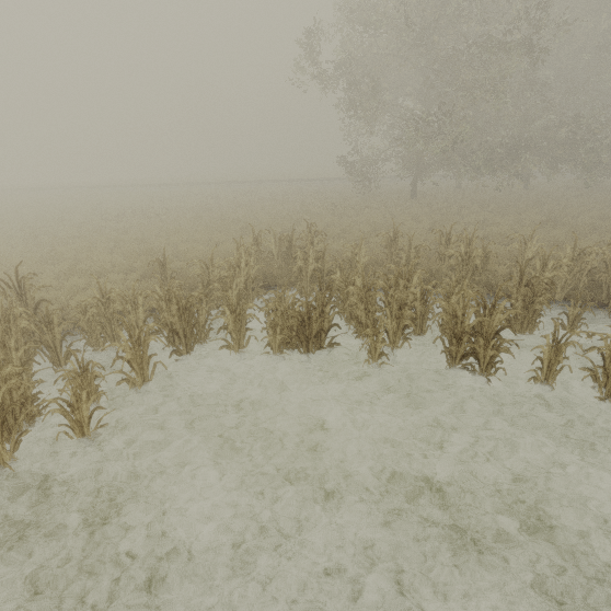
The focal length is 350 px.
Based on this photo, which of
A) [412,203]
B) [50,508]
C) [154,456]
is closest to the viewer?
[50,508]

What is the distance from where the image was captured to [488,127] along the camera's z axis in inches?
866

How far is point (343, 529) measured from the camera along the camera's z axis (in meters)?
4.63

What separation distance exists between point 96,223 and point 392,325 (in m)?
19.0

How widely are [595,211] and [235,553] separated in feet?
69.9

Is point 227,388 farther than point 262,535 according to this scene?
Yes

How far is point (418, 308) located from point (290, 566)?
5.32m

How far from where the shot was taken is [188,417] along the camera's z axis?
6.36 metres

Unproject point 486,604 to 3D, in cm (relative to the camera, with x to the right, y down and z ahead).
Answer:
(191, 316, 390)

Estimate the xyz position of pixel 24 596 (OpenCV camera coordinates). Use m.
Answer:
(-3.14, 3.23, 3.96)

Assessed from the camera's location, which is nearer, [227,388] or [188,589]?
[188,589]

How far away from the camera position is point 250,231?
15058 mm

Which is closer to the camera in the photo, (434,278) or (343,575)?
(343,575)

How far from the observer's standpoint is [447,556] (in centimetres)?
433

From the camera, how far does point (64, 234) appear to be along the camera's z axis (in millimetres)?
16358

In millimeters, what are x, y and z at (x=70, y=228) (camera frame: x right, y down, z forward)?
(-11854, -3925, 17206)

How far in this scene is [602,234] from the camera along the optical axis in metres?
14.2

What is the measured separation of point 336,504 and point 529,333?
235 inches

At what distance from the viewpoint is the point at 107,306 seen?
7.39 meters

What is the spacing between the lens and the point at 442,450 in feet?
18.8

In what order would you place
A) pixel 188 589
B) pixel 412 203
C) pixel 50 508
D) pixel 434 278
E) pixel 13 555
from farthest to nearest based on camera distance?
1. pixel 412 203
2. pixel 434 278
3. pixel 50 508
4. pixel 13 555
5. pixel 188 589
